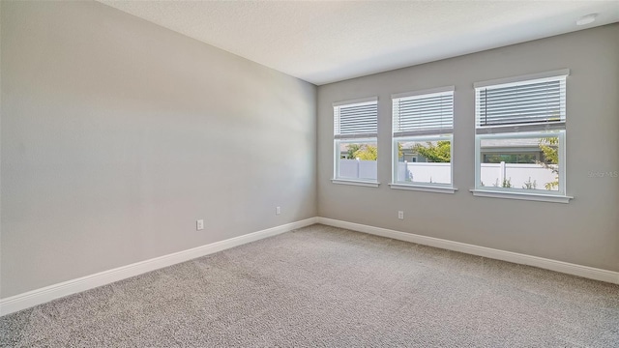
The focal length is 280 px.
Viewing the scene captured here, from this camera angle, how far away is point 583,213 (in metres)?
2.87

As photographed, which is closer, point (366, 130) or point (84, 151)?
point (84, 151)

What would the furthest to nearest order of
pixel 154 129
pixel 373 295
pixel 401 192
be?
pixel 401 192, pixel 154 129, pixel 373 295

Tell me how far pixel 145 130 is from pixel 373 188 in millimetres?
3216

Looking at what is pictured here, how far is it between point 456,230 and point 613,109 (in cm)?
196

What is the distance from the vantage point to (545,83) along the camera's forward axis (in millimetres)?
3080

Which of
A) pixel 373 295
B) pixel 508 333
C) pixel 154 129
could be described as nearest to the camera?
pixel 508 333

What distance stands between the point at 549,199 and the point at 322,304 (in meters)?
2.74

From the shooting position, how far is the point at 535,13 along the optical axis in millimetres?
2551

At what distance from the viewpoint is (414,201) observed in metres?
4.02

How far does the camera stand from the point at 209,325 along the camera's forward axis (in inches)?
78.9

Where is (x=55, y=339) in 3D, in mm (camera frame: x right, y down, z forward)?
(-1678, 1096, 1833)

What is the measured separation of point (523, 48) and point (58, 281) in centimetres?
521

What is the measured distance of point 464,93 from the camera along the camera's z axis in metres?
3.54

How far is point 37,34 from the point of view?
7.29 feet

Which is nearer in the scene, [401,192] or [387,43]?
[387,43]

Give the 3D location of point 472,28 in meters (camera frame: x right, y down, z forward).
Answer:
(1.68, -1.50, 2.86)

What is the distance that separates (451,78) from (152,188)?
387cm

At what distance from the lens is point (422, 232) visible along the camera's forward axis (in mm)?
3949

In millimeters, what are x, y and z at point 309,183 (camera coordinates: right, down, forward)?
(-9, 166, 5004)

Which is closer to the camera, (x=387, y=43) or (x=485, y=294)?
(x=485, y=294)

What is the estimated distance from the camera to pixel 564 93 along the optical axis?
2959 mm

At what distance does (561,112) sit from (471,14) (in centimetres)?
151
